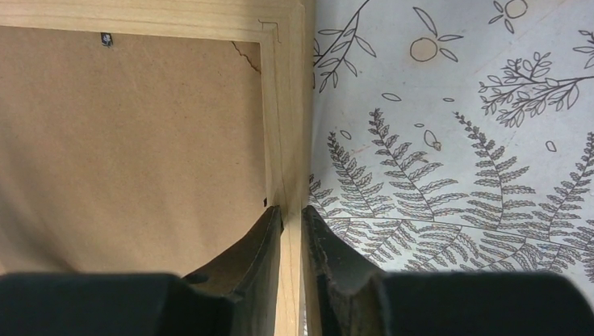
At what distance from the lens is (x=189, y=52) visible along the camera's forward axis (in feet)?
0.423

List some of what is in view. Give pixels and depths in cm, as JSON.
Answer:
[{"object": "board", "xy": [107, 149], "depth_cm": 16.6}]

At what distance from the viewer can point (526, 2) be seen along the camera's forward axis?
0.103 metres

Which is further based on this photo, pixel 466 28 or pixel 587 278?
pixel 587 278

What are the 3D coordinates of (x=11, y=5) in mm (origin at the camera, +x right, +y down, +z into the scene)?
(-109, -62, 130)

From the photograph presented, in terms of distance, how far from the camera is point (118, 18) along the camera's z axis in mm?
122

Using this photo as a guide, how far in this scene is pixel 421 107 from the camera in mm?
127

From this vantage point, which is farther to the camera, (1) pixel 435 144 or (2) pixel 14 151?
(2) pixel 14 151

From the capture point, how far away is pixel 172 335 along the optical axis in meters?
0.036

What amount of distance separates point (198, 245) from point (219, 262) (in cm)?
10.7

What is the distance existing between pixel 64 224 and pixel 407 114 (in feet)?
0.677

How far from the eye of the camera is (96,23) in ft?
0.411

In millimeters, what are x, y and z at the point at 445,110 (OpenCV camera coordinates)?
(53, -21, 125)

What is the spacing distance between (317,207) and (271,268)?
0.164 ft

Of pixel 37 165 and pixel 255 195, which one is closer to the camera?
pixel 255 195

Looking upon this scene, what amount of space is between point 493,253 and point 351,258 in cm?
9.8

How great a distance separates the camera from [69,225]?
208mm

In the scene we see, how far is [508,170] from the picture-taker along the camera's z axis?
13.1cm
